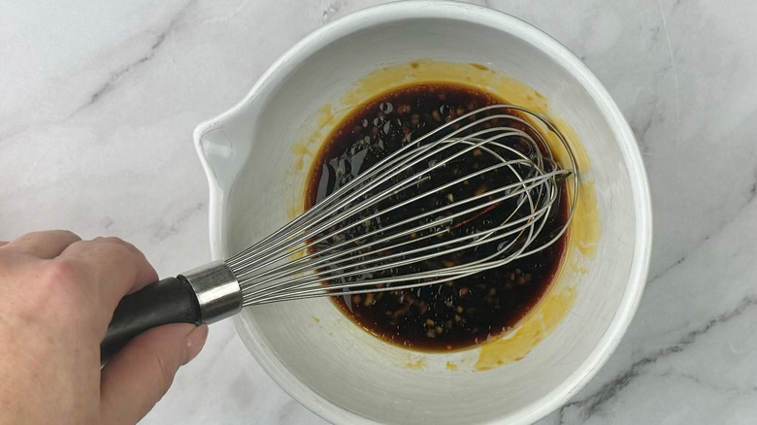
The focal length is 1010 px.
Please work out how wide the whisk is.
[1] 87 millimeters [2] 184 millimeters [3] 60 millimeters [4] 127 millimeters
[3] 60 millimeters
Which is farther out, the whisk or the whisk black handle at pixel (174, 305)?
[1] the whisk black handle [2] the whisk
[2] the whisk
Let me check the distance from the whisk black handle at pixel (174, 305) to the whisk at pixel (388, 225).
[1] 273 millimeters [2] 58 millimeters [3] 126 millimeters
[3] 126 millimeters
